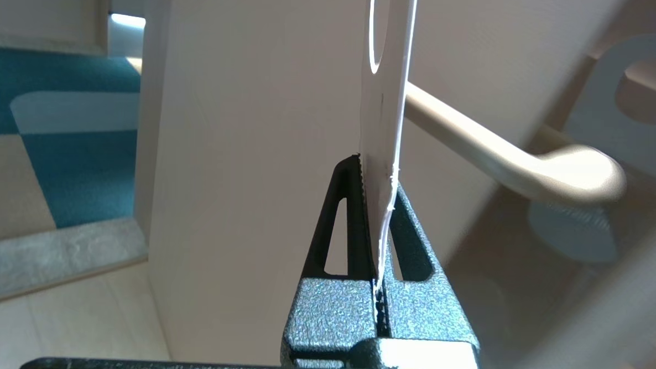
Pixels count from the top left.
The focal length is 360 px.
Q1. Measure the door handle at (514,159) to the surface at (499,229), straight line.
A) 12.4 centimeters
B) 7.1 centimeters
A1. B)

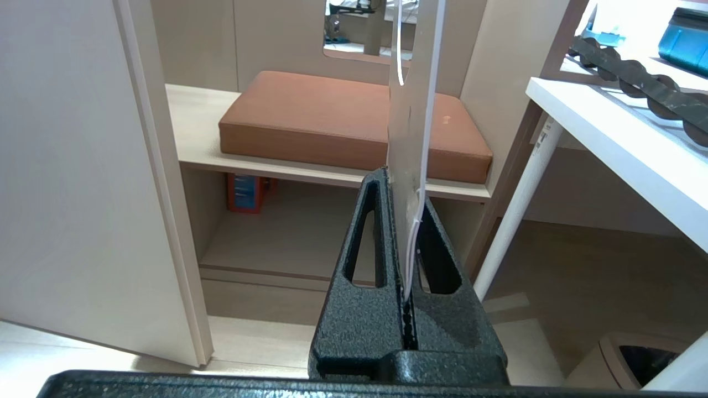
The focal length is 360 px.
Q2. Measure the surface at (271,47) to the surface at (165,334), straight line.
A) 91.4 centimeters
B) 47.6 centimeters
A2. A)

